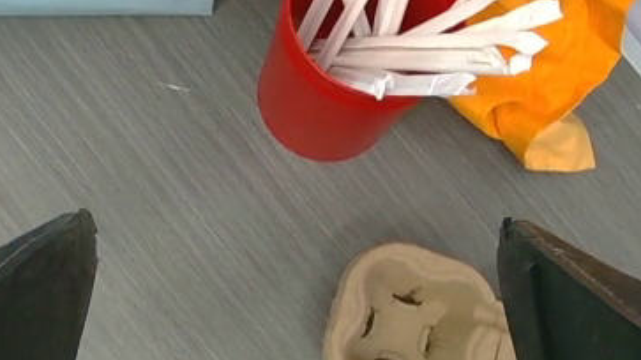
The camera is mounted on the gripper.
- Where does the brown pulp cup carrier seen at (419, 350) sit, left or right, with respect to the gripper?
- Right.
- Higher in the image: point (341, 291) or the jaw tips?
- The jaw tips.
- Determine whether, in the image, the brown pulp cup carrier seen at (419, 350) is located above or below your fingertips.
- Below.
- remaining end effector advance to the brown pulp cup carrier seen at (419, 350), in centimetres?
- Around 11.8 cm.
